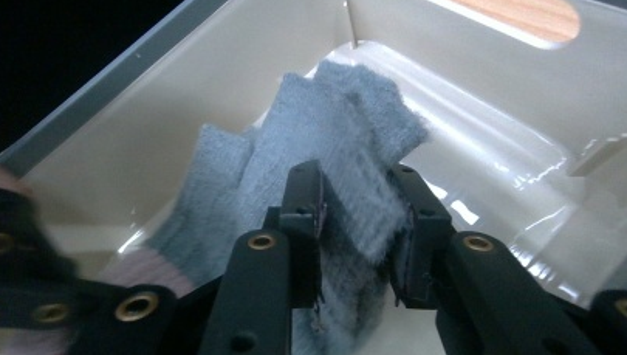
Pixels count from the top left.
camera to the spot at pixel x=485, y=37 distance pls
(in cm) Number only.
16.0
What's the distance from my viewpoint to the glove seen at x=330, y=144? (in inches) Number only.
4.7
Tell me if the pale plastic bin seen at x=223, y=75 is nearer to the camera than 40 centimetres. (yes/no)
yes
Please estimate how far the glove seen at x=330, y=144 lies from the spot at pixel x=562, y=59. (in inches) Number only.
4.2
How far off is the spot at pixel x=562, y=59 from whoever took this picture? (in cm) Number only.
13.8
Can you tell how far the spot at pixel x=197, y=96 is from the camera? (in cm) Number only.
18.8
